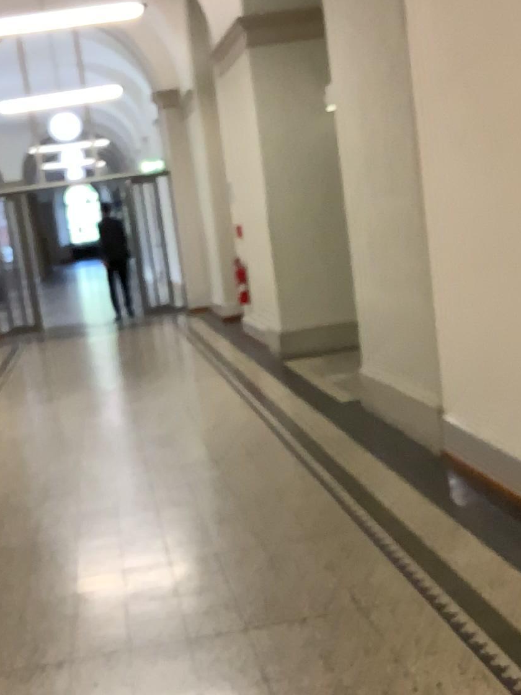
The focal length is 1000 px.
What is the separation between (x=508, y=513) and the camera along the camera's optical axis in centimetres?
427

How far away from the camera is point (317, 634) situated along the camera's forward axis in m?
3.29

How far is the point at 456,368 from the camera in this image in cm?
487

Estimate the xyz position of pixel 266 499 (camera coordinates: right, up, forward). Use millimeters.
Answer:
(27, -736, 4845)

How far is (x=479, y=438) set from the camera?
4.75 meters

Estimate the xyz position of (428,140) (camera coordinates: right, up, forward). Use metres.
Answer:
(0.80, 0.98, 4.87)

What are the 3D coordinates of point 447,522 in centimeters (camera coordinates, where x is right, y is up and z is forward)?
(78, -73, 422)

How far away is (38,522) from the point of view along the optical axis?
16.1 feet

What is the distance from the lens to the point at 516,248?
4.04 m

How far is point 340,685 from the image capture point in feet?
9.57

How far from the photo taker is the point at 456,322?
15.7 feet

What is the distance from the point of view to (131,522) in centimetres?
472
